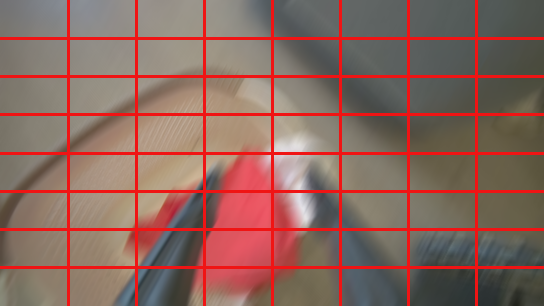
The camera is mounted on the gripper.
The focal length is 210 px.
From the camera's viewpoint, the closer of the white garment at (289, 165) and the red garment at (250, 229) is the red garment.
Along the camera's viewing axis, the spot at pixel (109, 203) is 29 centimetres out.
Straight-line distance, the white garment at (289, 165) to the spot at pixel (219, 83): 13 centimetres.
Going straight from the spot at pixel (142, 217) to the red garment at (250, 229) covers 21 centimetres.
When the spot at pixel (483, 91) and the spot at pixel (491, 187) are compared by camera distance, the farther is the spot at pixel (491, 187).
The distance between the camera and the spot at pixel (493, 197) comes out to 54 centimetres.
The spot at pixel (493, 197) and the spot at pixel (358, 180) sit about 44 centimetres from each other.
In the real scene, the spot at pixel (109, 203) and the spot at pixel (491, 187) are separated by 89 centimetres, point to point.
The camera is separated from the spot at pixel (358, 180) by 44 centimetres.
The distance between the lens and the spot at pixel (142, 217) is 31 centimetres.
